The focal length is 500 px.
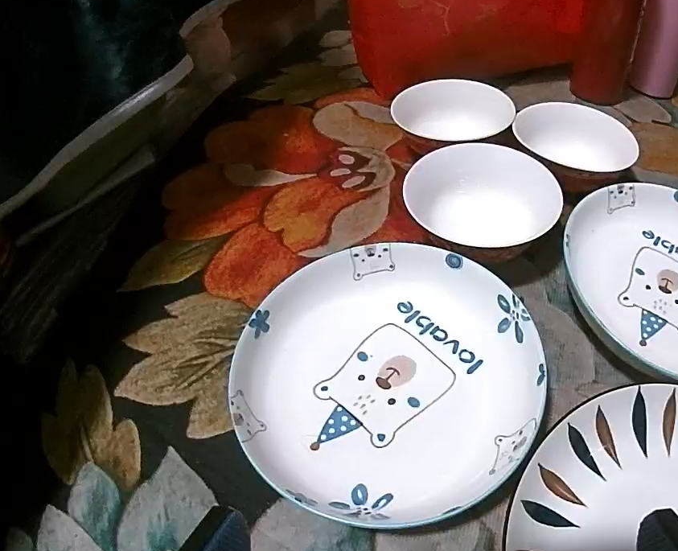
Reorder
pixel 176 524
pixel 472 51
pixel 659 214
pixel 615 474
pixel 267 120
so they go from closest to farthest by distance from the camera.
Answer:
pixel 615 474
pixel 176 524
pixel 659 214
pixel 472 51
pixel 267 120

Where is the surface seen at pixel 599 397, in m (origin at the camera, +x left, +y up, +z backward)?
(-0.145, -0.065, -0.243)

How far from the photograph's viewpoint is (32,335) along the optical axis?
0.391 meters

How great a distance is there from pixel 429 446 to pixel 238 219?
0.262m

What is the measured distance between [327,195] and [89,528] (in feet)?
1.058

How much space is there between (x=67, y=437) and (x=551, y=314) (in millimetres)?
366

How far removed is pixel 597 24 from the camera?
42.6 centimetres

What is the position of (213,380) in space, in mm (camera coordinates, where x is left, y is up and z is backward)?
(88, -68, -331)

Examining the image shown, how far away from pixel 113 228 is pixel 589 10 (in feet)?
1.719

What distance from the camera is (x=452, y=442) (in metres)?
0.265

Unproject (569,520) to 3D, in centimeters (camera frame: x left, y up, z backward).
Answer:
(-12.3, -13.1, -22.3)

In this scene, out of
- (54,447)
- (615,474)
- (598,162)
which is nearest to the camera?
(615,474)

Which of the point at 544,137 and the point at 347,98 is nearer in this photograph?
the point at 544,137

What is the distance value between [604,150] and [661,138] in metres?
0.128

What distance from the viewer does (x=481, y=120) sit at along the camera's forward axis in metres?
0.432

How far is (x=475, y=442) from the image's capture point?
263 mm

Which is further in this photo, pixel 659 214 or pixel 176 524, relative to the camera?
pixel 659 214

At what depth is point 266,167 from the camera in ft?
1.561

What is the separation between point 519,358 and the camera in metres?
0.277

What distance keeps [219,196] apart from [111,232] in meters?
0.115

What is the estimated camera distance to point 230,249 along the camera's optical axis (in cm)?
40.9

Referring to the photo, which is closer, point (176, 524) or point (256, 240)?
point (176, 524)

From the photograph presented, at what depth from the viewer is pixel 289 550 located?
24.7 cm
